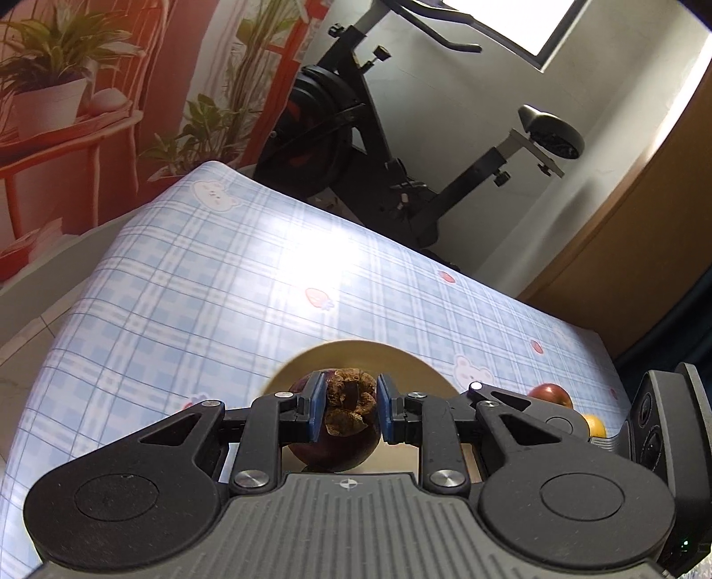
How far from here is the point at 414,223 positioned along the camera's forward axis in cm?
103.4

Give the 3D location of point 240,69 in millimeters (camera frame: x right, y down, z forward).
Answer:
(-270, -563, 626)

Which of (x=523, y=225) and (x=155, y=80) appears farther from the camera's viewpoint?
(x=523, y=225)

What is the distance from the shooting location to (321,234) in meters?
0.383

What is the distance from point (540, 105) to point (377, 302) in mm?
1117

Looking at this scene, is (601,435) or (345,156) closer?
(601,435)

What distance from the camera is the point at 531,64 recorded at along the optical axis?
0.829 meters

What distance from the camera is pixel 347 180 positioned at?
107.8cm

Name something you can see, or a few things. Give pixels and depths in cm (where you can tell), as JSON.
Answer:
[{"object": "orange fruit", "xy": [595, 425]}, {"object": "apple", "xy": [550, 394]}, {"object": "blue checked tablecloth", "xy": [186, 285], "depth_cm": 24.9}]

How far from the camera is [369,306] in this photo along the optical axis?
0.336 meters

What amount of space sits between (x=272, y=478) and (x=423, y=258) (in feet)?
1.407

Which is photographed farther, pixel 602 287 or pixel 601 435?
pixel 602 287

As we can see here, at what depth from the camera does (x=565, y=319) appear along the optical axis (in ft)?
2.224

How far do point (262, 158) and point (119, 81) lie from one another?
710 mm

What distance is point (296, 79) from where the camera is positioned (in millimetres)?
886

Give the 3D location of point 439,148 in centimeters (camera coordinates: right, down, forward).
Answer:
(33.3, -58.7, 114.6)

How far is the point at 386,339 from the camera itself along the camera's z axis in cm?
31.5

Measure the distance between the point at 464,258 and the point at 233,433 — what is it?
4.525ft
